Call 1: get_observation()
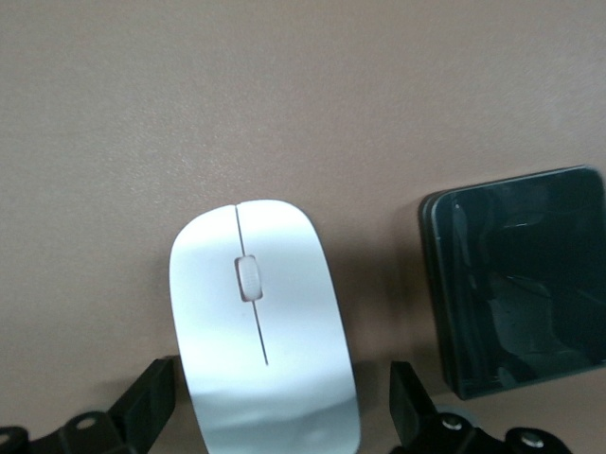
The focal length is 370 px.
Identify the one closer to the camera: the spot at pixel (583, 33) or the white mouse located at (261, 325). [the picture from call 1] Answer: The white mouse located at (261, 325)
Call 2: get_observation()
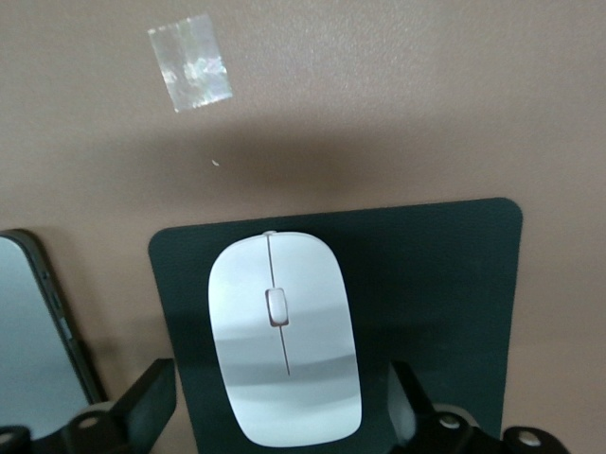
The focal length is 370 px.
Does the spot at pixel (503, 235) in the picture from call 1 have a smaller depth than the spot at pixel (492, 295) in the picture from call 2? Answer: Yes
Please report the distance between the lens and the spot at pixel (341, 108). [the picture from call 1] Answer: 15.0 centimetres
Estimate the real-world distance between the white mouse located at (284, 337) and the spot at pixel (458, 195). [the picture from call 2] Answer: 9.6 centimetres
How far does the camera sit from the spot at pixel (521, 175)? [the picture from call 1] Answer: 15.5 centimetres
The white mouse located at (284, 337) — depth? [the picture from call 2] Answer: 15.3 centimetres
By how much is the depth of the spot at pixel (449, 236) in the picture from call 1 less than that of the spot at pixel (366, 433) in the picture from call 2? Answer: 5.8 centimetres
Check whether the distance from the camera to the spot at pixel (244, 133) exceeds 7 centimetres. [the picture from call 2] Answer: Yes
